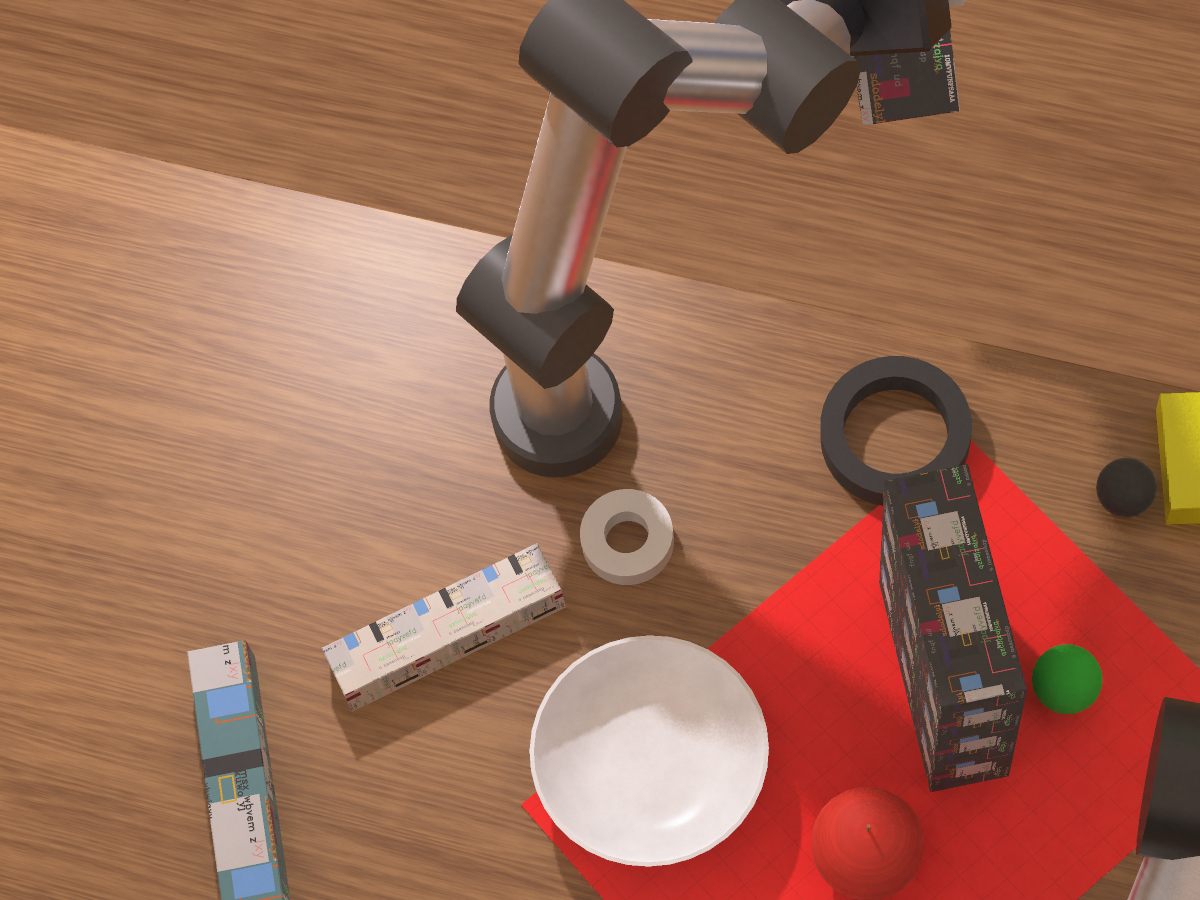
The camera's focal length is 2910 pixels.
Estimate the real-world distance between the box near column 444, row 627 and the point at column 557, row 327.
[A] 0.69 m
[B] 0.15 m
[C] 0.42 m
[D] 0.25 m
D
Not the pixel distance, the real one: how far is the ball near column 1067, row 679 from the point at column 1171, row 493?
[A] 0.09 m
[B] 0.02 m
[C] 0.04 m
[D] 0.17 m
D
What's the distance to the ball near column 1067, row 679 from the camera position?
[A] 2.00 m
[B] 16.41 m
[C] 4.03 m
[D] 8.13 m
A
Camera-to-box near column 444, row 627 range?
[A] 1.01 m
[B] 2.06 m
[C] 0.24 m
[D] 0.49 m
B
Determine the distance from the point at column 657, row 761 to the point at column 1114, row 514.
[A] 0.13 m
[B] 0.26 m
[C] 0.18 m
[D] 0.37 m
D
Please report the distance between the lens and the point at column 557, row 327.
[A] 1.93 m
[B] 0.92 m
A
The point at column 197, row 723 — depth?
[A] 6.03 m
[B] 10.36 m
[C] 3.51 m
[D] 2.04 m
D
